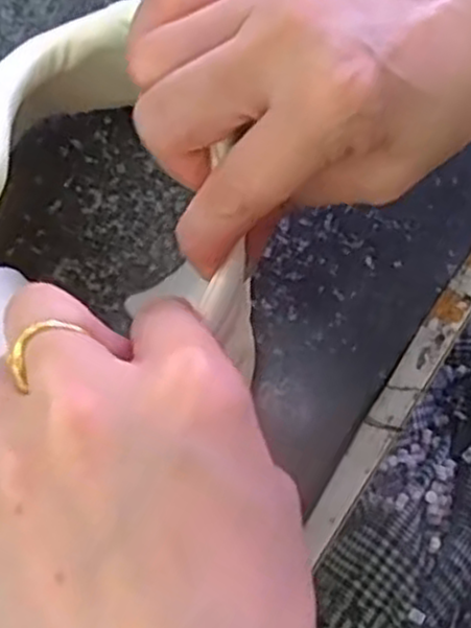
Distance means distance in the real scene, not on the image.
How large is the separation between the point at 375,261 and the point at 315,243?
24 mm

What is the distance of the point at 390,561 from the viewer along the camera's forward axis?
337 mm

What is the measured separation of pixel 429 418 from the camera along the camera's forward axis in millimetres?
383

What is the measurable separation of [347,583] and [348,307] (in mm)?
137

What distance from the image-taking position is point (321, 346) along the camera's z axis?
0.924 ft

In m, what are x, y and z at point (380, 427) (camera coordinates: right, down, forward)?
(0.058, 0.045, 0.295)

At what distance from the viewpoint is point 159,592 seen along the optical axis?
152 millimetres

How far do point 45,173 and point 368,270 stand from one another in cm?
13.0

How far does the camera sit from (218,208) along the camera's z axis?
0.713 ft

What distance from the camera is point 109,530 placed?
0.157 meters

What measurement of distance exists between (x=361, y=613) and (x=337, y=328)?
14.1 centimetres

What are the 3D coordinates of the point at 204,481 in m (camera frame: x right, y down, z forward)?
(-0.006, 0.034, 0.157)

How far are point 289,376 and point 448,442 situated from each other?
0.127 metres

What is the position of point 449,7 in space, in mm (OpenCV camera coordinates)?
(60, -84, 207)

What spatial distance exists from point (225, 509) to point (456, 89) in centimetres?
12.9

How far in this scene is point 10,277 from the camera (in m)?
0.245

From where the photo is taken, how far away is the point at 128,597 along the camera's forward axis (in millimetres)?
153

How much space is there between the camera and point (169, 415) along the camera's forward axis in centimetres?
15.9
